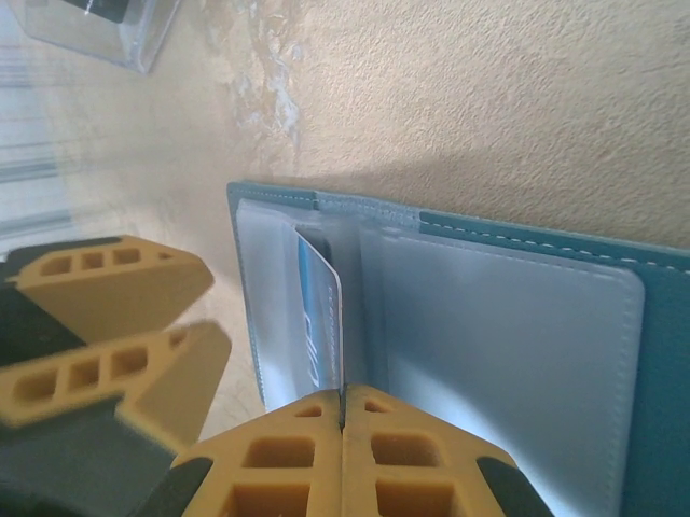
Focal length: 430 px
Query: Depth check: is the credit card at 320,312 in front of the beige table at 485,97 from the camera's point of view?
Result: no
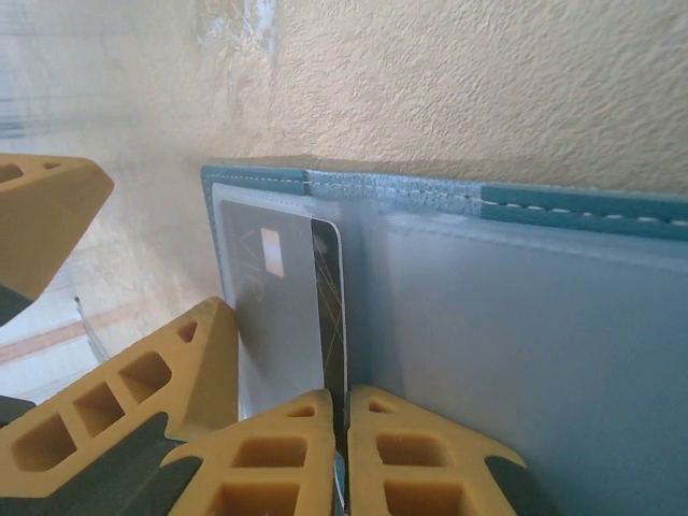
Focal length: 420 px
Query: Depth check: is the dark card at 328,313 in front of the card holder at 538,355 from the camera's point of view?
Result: no
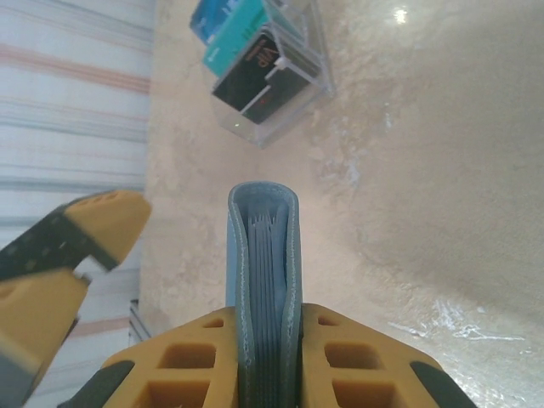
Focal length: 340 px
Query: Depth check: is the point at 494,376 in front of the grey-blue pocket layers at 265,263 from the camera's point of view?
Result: no
